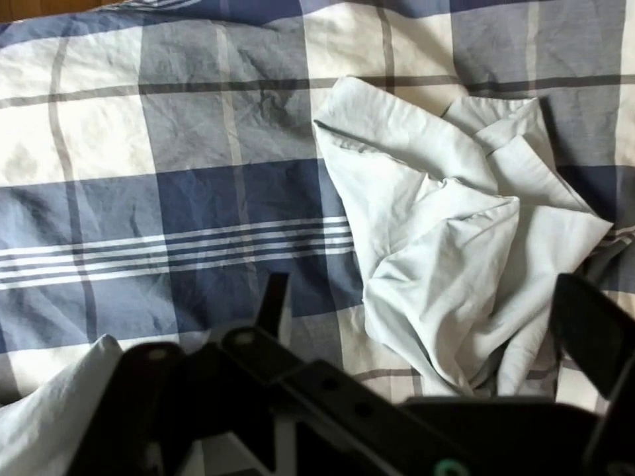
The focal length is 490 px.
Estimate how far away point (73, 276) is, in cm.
46.0
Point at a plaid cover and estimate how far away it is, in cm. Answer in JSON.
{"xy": [116, 186], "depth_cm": 46.2}
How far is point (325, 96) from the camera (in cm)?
46.3
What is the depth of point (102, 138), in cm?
45.4
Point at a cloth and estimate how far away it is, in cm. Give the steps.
Pixel: (471, 223)
Opposite edges: (356, 255), (578, 197)
Apparent size = √((578 - 356)² + (255 - 197)²) = 229 px
Actual size ≈ 21.1 cm
Distance from the camera = focal length · actual size / apparent size = 490 · 21.1 / 229 = 45.1 cm
